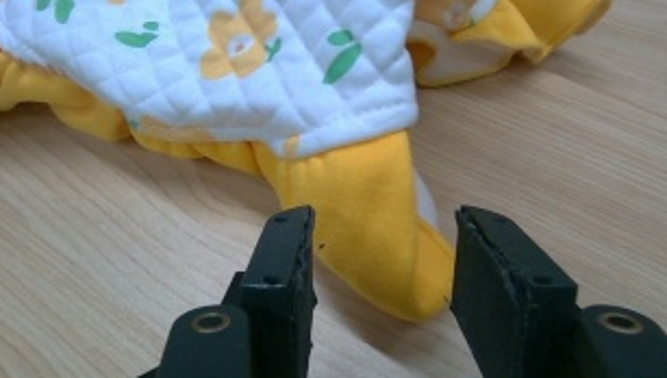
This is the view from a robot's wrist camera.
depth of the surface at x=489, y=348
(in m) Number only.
0.081
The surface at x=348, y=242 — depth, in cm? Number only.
13.2
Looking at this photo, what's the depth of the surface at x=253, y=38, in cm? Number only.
15.1
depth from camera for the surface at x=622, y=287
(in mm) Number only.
136
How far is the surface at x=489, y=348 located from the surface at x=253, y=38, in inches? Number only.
4.5
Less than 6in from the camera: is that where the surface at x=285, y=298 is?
yes
